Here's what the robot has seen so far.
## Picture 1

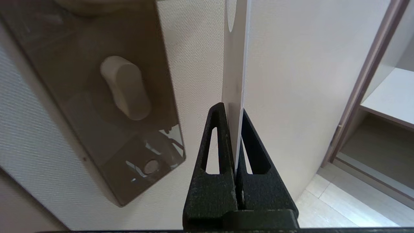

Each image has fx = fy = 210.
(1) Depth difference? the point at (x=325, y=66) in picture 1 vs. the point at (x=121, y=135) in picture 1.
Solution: 315 mm.
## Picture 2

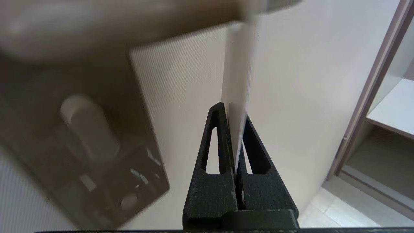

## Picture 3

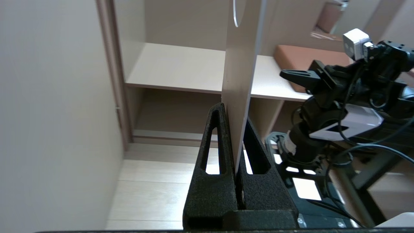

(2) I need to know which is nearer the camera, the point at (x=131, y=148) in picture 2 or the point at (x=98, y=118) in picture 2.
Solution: The point at (x=98, y=118) in picture 2 is closer.
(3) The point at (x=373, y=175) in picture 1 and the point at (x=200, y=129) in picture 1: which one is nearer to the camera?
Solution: That's the point at (x=200, y=129) in picture 1.
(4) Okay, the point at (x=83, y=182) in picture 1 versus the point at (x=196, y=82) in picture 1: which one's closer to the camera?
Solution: The point at (x=83, y=182) in picture 1 is closer.
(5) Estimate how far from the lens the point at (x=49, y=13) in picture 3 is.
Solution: Estimated at 451 mm.
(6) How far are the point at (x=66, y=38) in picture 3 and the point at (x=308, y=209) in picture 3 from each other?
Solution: Best guess: 683 mm.
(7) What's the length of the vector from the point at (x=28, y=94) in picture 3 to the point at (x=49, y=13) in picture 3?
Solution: Roughly 184 mm in a straight line.
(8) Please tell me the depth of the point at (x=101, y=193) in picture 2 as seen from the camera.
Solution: Roughly 164 mm.
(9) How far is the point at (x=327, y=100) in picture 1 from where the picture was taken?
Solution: Estimated at 620 mm.
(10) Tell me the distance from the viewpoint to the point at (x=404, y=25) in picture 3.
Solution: 1218 mm, roughly.
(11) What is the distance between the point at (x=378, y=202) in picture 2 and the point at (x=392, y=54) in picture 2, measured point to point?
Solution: About 692 mm apart.
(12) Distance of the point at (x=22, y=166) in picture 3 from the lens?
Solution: 392 mm, roughly.
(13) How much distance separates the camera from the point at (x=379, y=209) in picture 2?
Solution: I'd estimate 966 mm.
